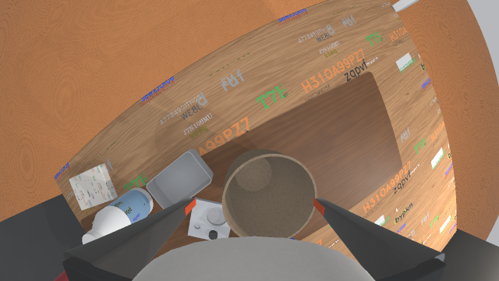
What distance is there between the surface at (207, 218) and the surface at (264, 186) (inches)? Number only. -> 4.5
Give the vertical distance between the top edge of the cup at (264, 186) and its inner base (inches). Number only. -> 5.5
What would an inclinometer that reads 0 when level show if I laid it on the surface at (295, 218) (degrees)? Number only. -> 89
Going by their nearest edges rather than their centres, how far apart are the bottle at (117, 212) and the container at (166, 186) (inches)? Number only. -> 0.9
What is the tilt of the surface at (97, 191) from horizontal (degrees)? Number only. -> 0
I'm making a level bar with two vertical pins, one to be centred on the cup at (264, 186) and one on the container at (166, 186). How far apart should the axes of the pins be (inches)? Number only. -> 4.7
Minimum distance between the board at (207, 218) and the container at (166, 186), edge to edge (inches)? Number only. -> 0.4
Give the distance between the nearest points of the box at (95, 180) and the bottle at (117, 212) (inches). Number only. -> 0.8
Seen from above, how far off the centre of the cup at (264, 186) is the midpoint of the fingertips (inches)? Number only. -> 1.0
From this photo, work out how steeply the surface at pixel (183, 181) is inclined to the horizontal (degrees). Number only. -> 0
